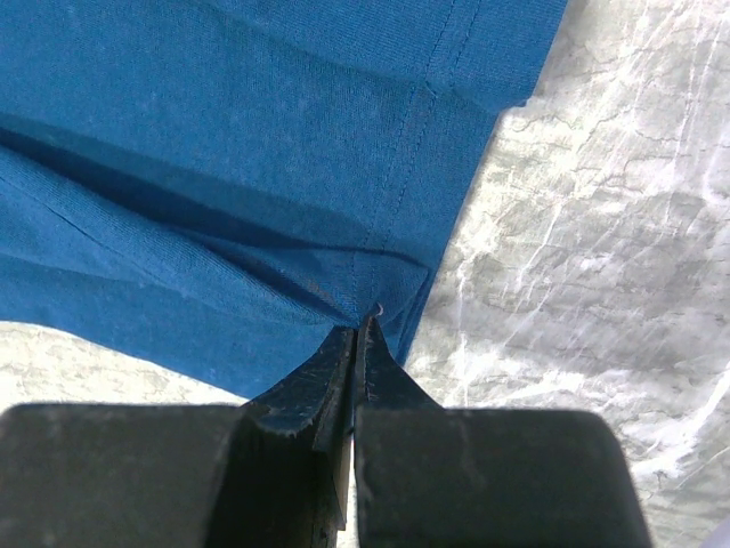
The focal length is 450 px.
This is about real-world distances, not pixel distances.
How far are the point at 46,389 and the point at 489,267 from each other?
0.243m

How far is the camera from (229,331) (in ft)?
0.607

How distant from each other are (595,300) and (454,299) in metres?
0.046

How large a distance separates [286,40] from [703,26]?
0.355 ft

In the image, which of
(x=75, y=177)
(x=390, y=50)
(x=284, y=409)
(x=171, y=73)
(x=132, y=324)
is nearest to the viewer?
(x=284, y=409)

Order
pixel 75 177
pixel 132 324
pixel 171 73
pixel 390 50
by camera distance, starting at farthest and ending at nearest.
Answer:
pixel 132 324 → pixel 75 177 → pixel 171 73 → pixel 390 50

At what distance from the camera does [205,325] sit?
0.185 meters

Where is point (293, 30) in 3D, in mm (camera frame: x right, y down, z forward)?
(-23, -68, 126)

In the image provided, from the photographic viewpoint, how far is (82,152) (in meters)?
0.165

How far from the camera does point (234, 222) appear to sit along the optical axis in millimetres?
163

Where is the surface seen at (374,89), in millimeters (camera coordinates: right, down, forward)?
(0, -55, 134)

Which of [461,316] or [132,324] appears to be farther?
[132,324]

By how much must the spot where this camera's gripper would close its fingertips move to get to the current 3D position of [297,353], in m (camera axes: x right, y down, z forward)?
(-0.026, 0.015, 0.034)

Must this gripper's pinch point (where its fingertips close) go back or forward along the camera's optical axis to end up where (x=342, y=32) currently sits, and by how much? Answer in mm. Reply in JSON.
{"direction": "back", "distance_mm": 25}

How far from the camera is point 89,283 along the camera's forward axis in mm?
186

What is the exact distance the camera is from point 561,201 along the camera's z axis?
0.445 ft

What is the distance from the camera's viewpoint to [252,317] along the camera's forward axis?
0.165 metres

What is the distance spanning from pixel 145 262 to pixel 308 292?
0.059 m

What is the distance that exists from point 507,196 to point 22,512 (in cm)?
13.3

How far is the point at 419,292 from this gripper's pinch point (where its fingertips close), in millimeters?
25

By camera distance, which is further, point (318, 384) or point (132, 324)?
point (132, 324)

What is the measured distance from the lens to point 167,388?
0.711 ft

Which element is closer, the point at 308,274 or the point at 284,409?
the point at 284,409

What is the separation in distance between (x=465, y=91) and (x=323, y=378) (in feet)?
0.284

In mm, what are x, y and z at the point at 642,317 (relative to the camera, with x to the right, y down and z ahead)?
(88, 15, 146)

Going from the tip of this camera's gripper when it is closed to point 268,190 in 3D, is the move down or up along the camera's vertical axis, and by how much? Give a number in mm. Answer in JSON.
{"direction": "up", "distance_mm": 47}

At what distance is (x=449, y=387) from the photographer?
0.177m
